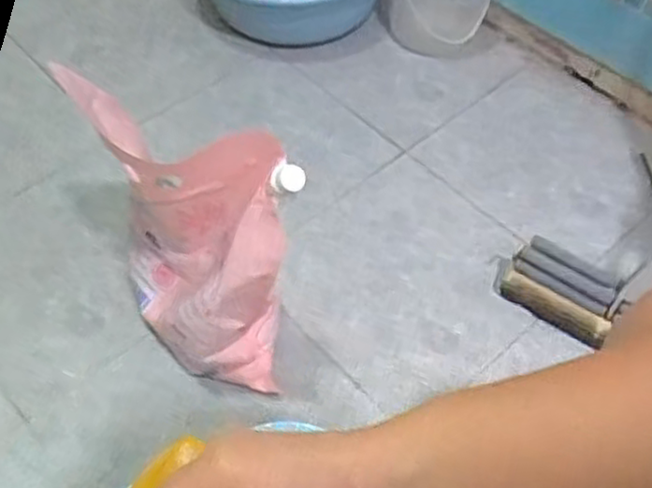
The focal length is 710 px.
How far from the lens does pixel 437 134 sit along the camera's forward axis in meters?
1.075

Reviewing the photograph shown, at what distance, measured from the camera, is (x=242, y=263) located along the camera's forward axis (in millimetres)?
654

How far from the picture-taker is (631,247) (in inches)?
37.08

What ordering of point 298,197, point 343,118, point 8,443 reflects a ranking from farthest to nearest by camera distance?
point 343,118 > point 298,197 > point 8,443

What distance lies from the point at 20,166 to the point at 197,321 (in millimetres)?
474

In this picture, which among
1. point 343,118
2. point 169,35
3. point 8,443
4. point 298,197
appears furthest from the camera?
point 169,35

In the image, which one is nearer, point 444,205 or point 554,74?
point 444,205

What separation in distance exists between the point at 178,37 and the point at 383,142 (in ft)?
1.390

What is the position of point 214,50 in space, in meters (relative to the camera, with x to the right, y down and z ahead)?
(-0.186, -0.323, 1.195)

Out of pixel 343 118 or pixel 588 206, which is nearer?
pixel 588 206

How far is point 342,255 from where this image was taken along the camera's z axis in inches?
36.66

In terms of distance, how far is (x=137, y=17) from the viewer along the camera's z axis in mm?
1264

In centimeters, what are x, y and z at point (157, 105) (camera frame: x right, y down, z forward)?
(-27.0, -22.3, 114.9)

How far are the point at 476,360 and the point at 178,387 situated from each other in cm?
34.9

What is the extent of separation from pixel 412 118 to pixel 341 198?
196mm

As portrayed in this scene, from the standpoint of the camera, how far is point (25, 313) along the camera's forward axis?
0.884 metres

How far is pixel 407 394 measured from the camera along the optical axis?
2.663 ft

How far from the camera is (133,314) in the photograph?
0.866 m

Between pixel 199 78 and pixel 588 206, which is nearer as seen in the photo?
pixel 588 206

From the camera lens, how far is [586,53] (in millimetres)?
1110

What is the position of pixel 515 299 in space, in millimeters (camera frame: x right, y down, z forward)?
(236, 69, 881)

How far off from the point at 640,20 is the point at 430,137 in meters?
0.333

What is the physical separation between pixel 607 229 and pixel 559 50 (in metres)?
0.342
